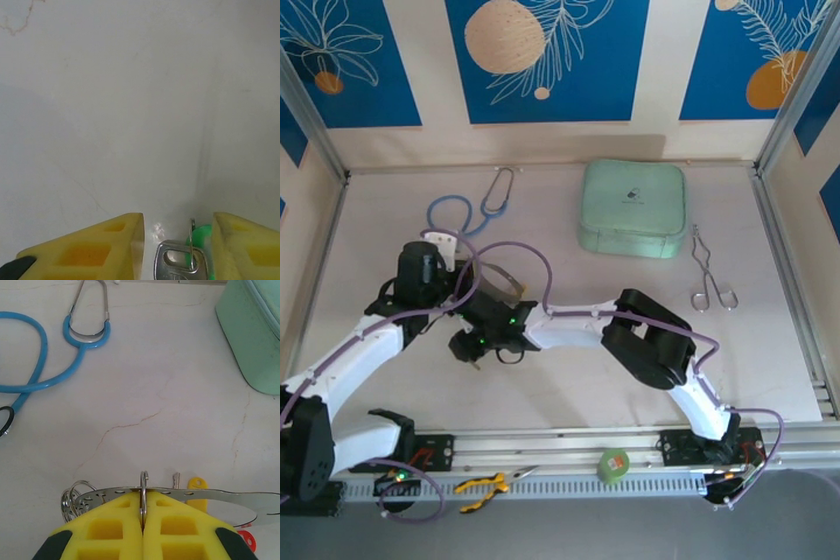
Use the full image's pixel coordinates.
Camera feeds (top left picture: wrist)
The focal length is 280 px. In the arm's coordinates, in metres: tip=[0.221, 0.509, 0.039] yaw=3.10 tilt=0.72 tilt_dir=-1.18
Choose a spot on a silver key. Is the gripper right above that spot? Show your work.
Silver key: pixel (176, 272)
Where the gripper would land: (197, 212)
Gap right in the picture ≈ -0.009 m
Gap up in the picture ≈ -0.024 m
Picture right, in the arm's axes = (cos(yaw), sin(yaw)) = (cos(3.10), sin(3.10)) = (-0.999, 0.042)
Picture up, in the arm's axes = (-sin(yaw), cos(yaw)) = (-0.042, -0.999)
Move = gap right × picture right + gap up × picture up = -0.009 × (-0.999, 0.042) + (-0.024) × (-0.042, -0.999) = (0.010, 0.024) m
Target = tip + move = (0.221, 0.509) + (0.010, 0.024) = (0.231, 0.533) m
Distance to move = √(0.010² + 0.024²) = 0.026 m
Lined up (within 0.02 m)? 0.026 ≥ 0.02, so no
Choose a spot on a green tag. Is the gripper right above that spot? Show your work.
Green tag: pixel (202, 239)
Where the gripper would land: (197, 212)
Gap right in the picture ≈ 0.002 m
Gap up in the picture ≈ -0.010 m
Picture right, in the arm's axes = (cos(yaw), sin(yaw)) = (cos(3.10), sin(3.10)) = (-0.999, 0.042)
Picture up, in the arm's axes = (-sin(yaw), cos(yaw)) = (-0.042, -0.999)
Move = gap right × picture right + gap up × picture up = 0.002 × (-0.999, 0.042) + (-0.010) × (-0.042, -0.999) = (-0.002, 0.010) m
Target = tip + move = (0.221, 0.509) + (-0.002, 0.010) = (0.219, 0.519) m
Distance to move = √((-0.002)² + 0.010²) = 0.010 m
Lined up (within 0.02 m)? 0.010 < 0.02, so yes
